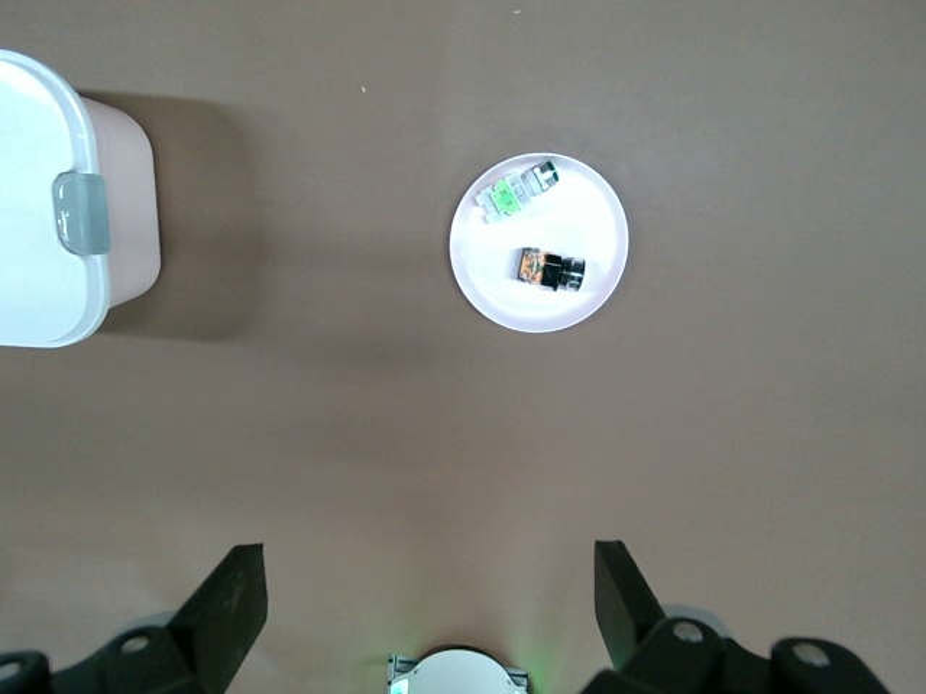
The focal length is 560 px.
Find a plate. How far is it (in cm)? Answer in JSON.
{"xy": [576, 220], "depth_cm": 58.2}
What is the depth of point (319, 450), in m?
0.67
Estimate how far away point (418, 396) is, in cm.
64.9
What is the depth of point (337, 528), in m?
0.70
